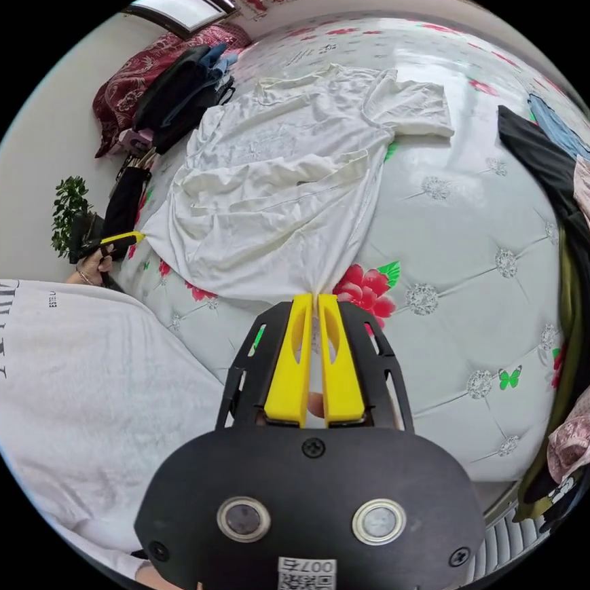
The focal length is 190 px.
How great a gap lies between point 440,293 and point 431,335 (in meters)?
0.045

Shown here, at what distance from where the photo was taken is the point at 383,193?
7.91 inches

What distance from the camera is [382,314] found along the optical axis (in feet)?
0.628

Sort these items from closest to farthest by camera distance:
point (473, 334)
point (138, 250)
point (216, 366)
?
point (473, 334), point (216, 366), point (138, 250)

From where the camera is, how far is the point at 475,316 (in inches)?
5.69

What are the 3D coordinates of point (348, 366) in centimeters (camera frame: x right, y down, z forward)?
(2.2, 2.9, 7.2)

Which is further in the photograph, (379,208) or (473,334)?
(379,208)

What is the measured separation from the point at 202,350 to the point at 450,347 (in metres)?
0.361

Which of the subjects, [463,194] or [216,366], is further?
[216,366]

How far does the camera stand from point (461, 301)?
0.154m

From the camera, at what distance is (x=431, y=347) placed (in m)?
0.163

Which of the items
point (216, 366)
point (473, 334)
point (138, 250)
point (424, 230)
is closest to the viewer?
point (473, 334)

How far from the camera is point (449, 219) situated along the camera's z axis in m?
0.164

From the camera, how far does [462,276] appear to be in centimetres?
15.5

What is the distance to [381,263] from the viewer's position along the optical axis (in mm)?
197

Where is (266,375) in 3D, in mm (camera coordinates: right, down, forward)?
(-11, 31, 71)

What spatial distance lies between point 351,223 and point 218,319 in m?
0.239

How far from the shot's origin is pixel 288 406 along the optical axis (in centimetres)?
6.0

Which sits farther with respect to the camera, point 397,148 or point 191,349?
point 191,349

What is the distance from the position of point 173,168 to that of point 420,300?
2.549 feet

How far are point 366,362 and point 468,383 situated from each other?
18.4 cm

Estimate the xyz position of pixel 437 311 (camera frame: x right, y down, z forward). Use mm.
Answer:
(149, 16, 165)

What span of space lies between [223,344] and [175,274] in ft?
0.713
